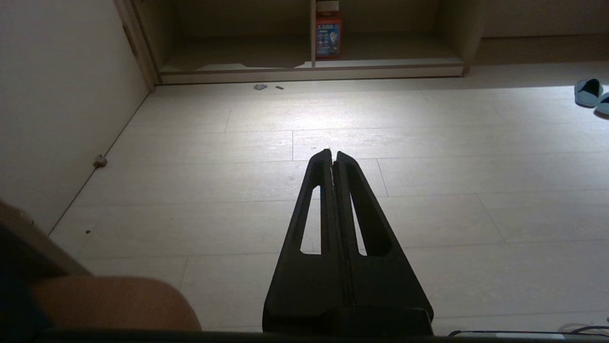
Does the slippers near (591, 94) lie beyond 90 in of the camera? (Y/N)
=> N.
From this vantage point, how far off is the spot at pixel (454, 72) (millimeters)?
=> Estimated at 1639 mm.
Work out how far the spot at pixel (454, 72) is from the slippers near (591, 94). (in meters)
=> Close to 0.628 m.
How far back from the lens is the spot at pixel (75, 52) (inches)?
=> 42.2 in or so.
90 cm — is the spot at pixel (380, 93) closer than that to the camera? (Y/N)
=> N.
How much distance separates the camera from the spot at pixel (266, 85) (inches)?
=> The camera is 63.7 in from the spot at pixel (266, 85).
